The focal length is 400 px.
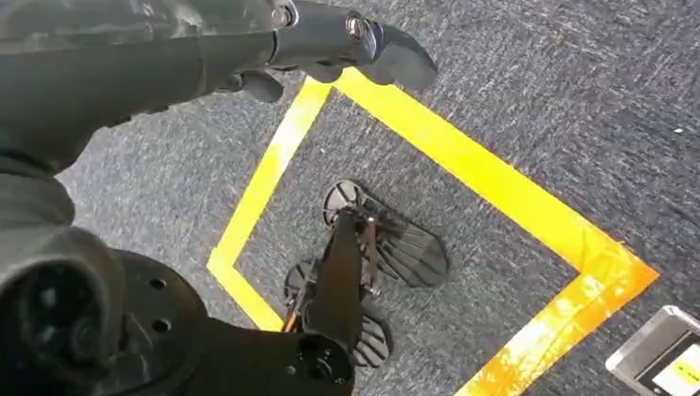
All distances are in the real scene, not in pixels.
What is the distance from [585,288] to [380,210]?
280 mm

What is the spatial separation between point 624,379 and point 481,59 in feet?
1.406

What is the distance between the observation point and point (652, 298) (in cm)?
46.6

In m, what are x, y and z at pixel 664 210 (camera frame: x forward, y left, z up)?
(0.451, -0.349, -0.013)

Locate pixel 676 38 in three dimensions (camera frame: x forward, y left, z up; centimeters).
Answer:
(43.0, -34.6, 16.9)

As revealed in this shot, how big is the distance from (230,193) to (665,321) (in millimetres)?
690

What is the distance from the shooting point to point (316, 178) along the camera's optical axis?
67.5cm

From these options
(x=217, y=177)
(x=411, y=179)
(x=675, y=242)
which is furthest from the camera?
(x=217, y=177)

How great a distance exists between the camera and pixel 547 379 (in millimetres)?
528

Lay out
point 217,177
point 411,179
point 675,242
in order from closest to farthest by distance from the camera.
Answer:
point 675,242 → point 411,179 → point 217,177

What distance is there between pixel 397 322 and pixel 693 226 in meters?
0.386

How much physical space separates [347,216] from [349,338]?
26.5 centimetres

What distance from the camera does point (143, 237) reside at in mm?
936

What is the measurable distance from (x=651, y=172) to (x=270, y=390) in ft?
1.513

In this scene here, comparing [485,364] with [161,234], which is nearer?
[485,364]

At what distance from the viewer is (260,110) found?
721 mm

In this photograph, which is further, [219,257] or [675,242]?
[219,257]

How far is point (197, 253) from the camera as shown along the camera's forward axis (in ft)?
2.796

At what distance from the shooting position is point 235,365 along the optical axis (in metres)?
0.246

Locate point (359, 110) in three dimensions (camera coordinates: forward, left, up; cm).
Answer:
(62.0, -1.4, 13.6)

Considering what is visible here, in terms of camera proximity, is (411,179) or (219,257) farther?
(219,257)

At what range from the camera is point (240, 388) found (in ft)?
0.769

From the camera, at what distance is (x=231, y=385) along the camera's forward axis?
23.3cm
